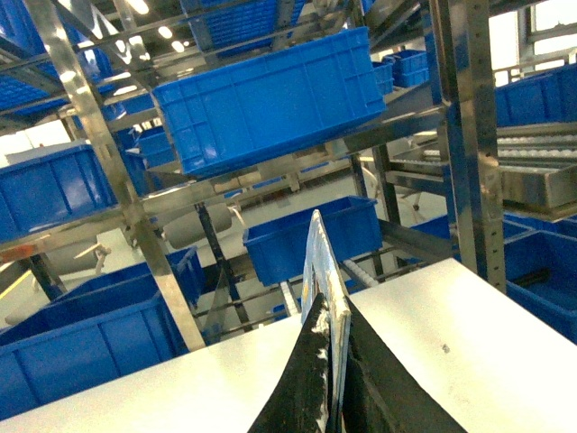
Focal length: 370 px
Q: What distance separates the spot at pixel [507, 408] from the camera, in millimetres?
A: Estimated at 486 mm.
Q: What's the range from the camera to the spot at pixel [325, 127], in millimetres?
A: 675 mm, roughly.
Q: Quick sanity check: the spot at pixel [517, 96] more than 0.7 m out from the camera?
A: yes
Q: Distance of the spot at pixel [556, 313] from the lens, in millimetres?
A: Close to 907 mm.
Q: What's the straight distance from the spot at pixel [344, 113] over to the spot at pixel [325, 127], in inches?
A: My estimate is 1.9 in.
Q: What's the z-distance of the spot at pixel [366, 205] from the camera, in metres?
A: 1.196 m from the camera.
